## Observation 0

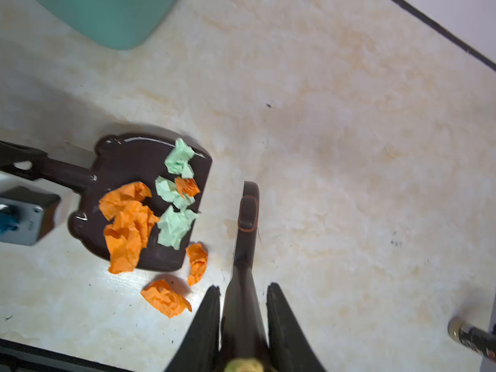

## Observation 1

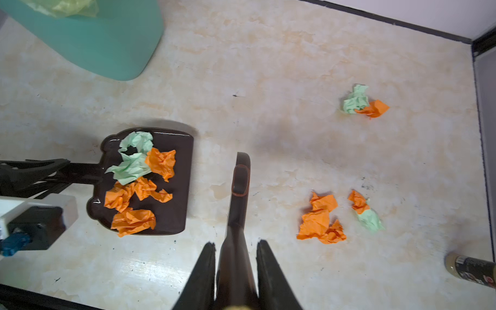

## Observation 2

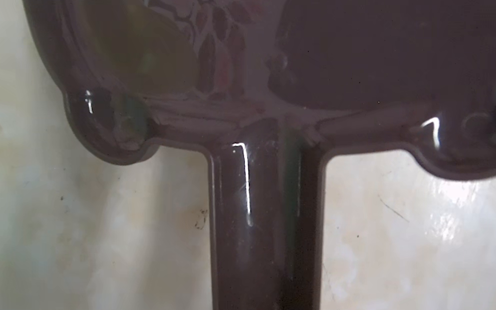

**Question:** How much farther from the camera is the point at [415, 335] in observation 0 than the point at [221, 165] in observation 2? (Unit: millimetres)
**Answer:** 315

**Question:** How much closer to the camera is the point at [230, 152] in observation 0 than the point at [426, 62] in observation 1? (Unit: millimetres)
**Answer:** 152

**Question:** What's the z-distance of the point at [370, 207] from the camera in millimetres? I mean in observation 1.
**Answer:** 389

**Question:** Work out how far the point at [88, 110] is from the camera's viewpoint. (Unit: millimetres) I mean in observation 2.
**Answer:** 98

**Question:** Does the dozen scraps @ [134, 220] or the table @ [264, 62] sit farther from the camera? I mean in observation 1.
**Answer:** table

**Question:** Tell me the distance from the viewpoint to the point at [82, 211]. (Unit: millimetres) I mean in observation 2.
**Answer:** 177

